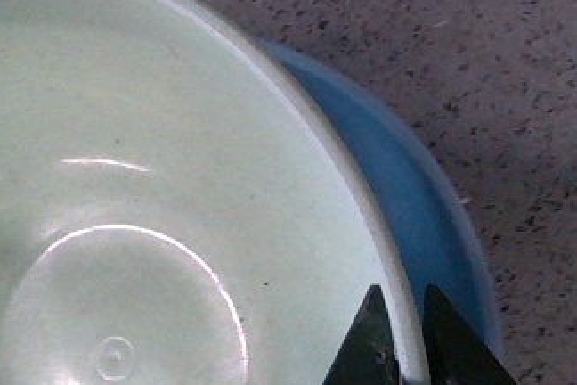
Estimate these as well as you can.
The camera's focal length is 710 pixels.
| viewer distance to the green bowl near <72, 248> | 5.5 inches |
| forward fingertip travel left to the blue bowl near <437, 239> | 2.1 inches |
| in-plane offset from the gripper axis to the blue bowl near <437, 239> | right 0.7 inches, down 1.2 inches |
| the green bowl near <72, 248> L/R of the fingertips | left |
